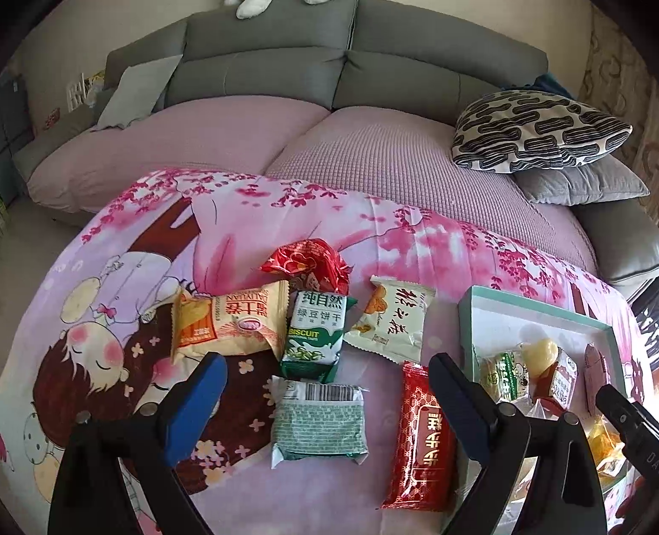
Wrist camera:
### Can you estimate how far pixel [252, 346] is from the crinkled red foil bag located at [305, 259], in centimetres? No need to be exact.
It comes to 8 cm.

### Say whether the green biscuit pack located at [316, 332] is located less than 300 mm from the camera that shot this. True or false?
True

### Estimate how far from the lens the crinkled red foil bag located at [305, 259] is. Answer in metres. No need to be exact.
Estimated at 0.22 m.

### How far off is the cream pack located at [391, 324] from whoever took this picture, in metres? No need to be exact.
Close to 0.21 m.

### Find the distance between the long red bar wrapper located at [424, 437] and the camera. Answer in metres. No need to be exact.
Looks like 0.15 m.

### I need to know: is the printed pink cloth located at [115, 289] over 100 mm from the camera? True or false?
True

